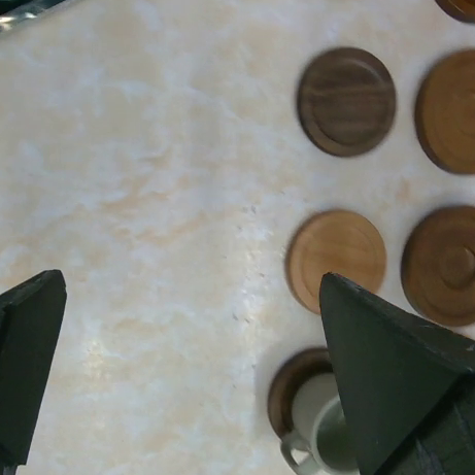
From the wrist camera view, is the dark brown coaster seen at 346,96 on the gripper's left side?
Nope

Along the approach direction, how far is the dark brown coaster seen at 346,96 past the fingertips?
237 mm

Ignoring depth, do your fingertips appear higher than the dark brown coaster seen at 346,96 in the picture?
Nope

